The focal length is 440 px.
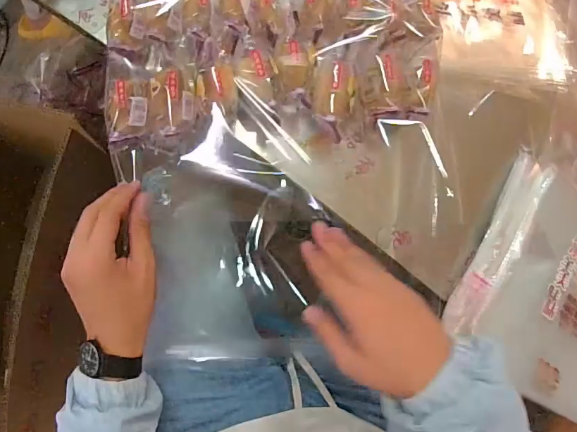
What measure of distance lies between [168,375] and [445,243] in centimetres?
33.4

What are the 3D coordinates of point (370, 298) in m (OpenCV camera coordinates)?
(0.062, 0.062, 0.321)

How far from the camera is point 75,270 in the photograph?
0.323 metres

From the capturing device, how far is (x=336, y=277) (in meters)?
0.341

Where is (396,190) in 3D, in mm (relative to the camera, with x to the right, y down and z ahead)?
(113, -28, 448)

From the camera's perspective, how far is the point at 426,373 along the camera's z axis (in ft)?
0.934

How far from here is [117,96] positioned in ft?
1.201

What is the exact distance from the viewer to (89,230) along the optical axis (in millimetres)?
323

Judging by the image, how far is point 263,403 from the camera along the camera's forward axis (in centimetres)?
45.0

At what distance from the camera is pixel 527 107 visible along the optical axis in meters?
0.480

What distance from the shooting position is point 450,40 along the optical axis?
473 millimetres

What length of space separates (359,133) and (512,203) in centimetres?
19.0

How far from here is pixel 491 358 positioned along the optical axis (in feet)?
0.993

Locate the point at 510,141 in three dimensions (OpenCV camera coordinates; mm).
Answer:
(267, -97, 474)
